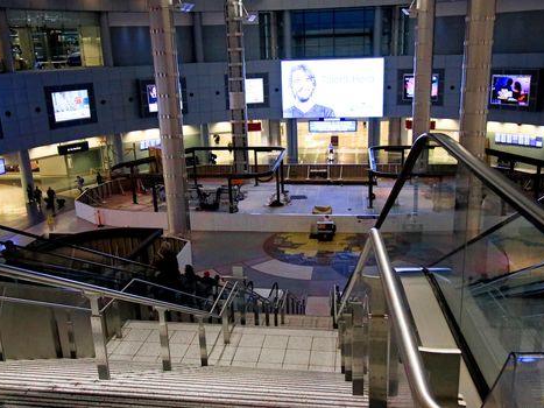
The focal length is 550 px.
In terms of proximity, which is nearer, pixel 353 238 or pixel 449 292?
pixel 449 292

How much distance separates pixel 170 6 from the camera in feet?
50.6

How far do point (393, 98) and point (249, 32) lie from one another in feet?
27.8

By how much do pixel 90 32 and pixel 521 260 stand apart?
27219 millimetres

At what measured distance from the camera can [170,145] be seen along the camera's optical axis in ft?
53.0

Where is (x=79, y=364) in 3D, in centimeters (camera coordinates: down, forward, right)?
(129, 447, -155)

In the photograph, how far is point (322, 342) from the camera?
21.9 ft

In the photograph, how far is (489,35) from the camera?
1317 cm

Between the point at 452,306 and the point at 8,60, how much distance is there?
79.3 ft

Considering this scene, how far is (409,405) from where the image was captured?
5.55 feet

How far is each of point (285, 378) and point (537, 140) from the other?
77.9 feet

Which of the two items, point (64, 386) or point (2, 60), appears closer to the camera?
point (64, 386)

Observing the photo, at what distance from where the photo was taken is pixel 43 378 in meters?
3.40

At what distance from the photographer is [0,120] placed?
22.0 m

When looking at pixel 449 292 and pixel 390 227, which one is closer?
pixel 449 292

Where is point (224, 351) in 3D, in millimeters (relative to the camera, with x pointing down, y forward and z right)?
(1785, 6652, -577)

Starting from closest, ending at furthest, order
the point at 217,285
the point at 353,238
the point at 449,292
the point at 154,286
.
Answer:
the point at 449,292 → the point at 154,286 → the point at 217,285 → the point at 353,238

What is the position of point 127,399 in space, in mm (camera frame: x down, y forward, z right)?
(1097, 3105, -811)

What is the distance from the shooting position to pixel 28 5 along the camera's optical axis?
2281 cm

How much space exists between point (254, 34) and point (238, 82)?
8.44 metres

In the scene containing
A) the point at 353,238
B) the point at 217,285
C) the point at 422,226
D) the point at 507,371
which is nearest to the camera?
the point at 507,371

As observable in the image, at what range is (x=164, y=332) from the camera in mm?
5191

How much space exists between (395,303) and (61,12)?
89.1 ft
